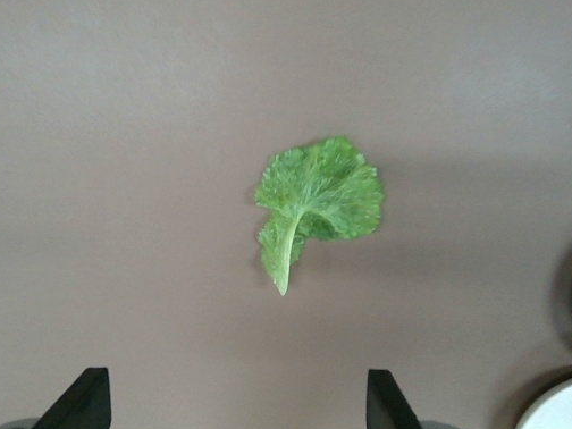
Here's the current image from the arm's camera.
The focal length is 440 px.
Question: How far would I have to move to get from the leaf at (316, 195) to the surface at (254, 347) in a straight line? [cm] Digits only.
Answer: 19.8

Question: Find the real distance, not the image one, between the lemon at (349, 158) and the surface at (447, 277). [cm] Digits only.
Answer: no lemon visible

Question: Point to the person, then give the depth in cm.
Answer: person not visible

